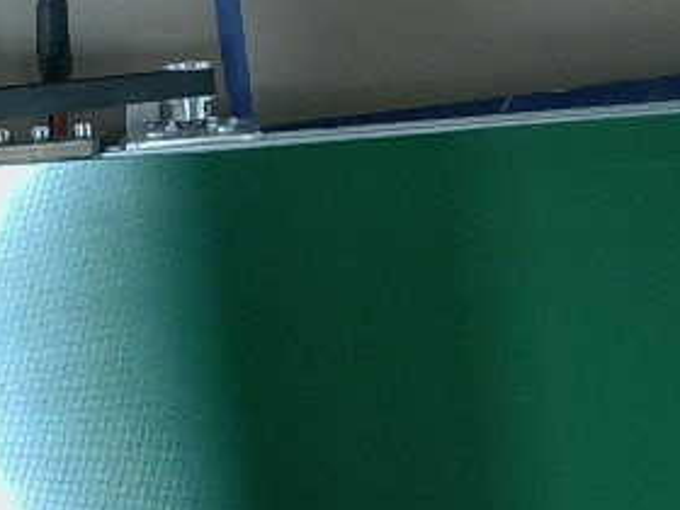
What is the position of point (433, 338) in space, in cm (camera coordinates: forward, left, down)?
(40.3, -3.2, 2.9)

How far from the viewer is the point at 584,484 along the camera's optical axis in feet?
1.380

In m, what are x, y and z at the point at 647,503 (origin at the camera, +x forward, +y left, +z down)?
(0.425, -0.107, 0.088)

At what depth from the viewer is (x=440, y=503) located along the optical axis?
41.5cm

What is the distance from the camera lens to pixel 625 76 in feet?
1.528

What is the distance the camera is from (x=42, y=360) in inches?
15.25

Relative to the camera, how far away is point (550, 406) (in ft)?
1.357

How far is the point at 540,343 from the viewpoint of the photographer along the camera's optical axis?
409mm

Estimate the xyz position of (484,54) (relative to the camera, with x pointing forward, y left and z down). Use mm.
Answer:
(457, -57, -80)

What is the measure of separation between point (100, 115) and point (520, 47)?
0.555 ft

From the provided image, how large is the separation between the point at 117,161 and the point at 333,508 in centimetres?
14.6

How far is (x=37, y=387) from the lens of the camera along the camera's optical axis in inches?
15.31

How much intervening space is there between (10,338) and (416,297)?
142 millimetres

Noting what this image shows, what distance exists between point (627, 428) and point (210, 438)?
0.482 ft

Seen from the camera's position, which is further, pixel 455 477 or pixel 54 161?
pixel 455 477

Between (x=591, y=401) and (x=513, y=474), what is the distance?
37 millimetres

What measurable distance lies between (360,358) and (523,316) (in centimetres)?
5.8

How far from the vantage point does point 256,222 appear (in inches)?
15.23

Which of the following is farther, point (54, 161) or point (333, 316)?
point (333, 316)

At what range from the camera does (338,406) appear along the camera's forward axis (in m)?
0.404
